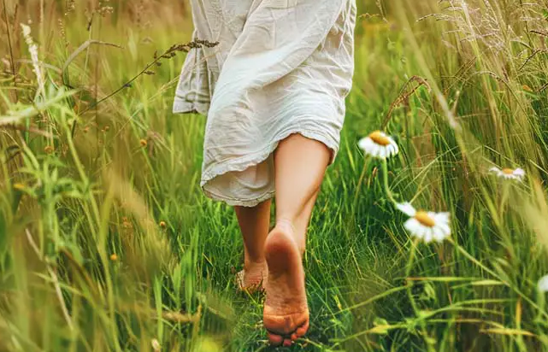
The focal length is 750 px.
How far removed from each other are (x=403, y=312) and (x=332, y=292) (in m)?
0.26

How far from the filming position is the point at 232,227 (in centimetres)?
243

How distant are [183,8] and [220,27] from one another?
8.23 ft

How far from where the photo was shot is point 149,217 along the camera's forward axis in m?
1.98

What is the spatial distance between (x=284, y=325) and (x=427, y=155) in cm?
68

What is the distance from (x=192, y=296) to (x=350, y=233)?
0.60 meters

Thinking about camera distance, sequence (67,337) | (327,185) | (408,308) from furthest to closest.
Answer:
(327,185)
(408,308)
(67,337)

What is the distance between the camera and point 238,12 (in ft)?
6.38

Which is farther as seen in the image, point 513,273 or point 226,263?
point 226,263

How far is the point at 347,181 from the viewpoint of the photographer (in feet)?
8.65

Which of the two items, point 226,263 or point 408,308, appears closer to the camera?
point 408,308

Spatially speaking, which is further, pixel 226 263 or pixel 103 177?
pixel 226 263

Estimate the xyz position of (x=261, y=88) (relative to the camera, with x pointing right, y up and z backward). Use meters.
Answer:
(-0.03, 0.21, -1.85)

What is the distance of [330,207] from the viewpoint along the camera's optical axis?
97.3 inches

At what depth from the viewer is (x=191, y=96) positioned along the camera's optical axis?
2.15 metres

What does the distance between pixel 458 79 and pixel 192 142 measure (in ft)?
3.90

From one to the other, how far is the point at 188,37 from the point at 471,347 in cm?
310

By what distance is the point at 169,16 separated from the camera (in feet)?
13.0

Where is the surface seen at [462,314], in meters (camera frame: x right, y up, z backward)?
(0.39, -0.29, -1.57)

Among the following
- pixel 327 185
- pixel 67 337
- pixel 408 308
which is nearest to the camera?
pixel 67 337

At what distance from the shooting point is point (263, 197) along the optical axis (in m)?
1.92

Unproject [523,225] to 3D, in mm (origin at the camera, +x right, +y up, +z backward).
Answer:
(556, -111, -1681)

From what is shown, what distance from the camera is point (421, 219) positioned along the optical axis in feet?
4.99
